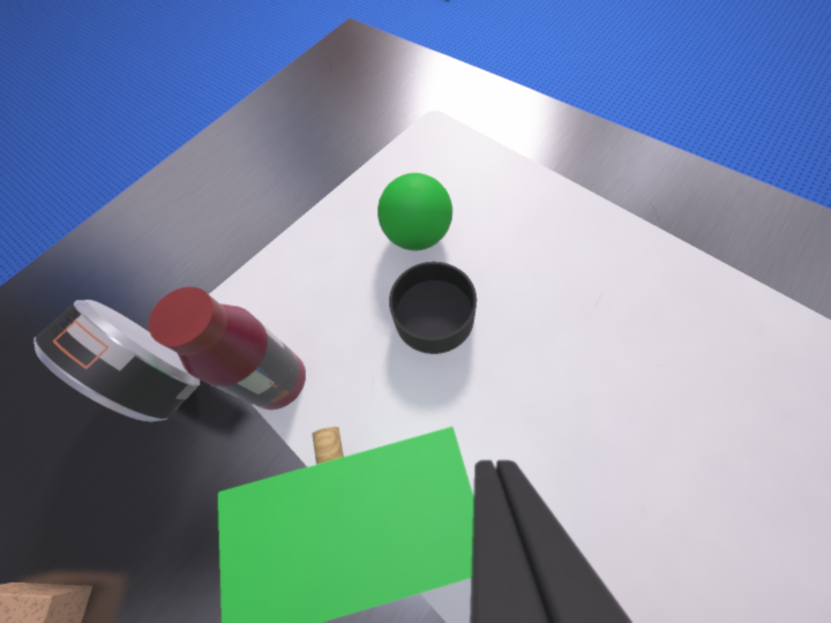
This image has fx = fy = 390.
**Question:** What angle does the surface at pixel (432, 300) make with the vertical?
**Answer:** 90°.

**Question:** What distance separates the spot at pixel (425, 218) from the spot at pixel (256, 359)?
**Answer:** 14 cm.

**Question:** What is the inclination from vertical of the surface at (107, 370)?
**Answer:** 50°.

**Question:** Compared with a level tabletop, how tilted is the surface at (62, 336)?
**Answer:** 3°.

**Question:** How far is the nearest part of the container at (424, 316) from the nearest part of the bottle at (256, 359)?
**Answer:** 7 cm.

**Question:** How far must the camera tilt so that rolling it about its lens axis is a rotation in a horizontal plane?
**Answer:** 26°.

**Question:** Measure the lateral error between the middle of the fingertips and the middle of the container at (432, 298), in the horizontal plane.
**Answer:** 11 cm.

